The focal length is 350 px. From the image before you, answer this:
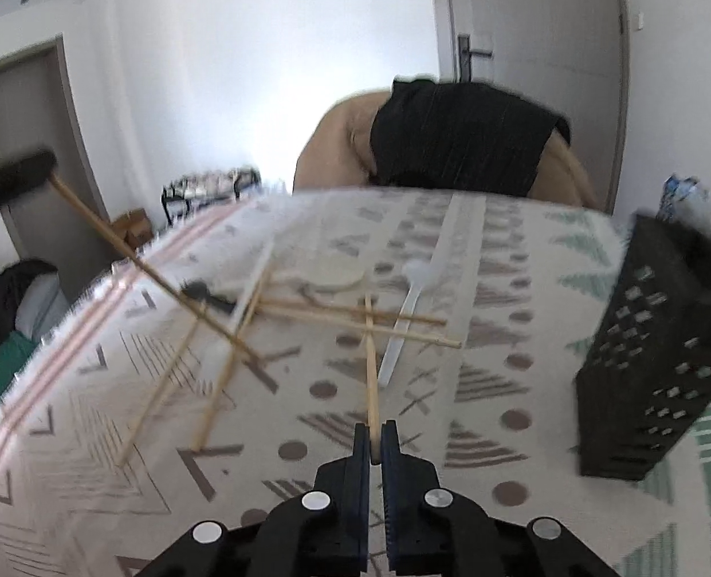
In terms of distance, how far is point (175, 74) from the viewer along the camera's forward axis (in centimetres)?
162.6

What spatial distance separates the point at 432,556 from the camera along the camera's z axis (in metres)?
0.06

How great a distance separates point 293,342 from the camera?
258 mm

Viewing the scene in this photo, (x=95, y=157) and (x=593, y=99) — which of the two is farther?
(x=95, y=157)

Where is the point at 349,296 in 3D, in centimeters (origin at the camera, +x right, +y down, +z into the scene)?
(-0.5, 0.6, 29.5)

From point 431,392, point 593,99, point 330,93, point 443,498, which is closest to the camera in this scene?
point 443,498

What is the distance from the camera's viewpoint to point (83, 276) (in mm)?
2102

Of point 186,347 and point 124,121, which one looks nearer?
point 186,347

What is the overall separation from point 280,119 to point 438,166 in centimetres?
147.5

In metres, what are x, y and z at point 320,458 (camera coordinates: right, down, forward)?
(-0.020, 0.092, 0.176)

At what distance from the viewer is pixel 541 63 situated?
1163 millimetres

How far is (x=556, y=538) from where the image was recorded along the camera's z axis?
0.05m

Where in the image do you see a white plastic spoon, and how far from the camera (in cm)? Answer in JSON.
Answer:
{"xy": [396, 347], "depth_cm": 23.8}

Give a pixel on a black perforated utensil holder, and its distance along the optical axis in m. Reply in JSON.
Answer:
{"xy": [669, 361], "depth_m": 0.090}

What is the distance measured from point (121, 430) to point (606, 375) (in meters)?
0.31

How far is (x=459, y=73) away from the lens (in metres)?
1.32

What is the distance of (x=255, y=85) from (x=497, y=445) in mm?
1959

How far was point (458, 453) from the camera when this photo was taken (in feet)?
0.55

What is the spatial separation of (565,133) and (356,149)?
1.223 feet
